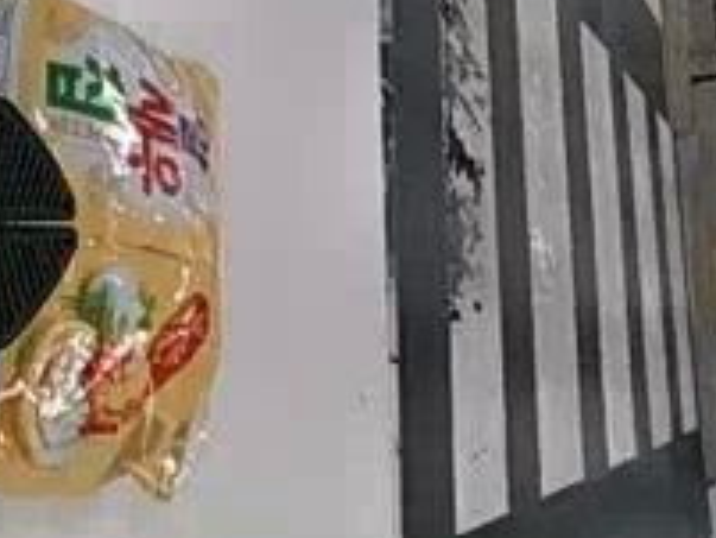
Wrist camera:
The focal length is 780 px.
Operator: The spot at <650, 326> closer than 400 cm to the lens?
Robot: no
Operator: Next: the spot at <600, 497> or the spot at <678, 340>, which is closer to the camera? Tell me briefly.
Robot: The spot at <600, 497> is nearer the lens.
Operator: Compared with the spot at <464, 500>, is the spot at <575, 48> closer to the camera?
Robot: no
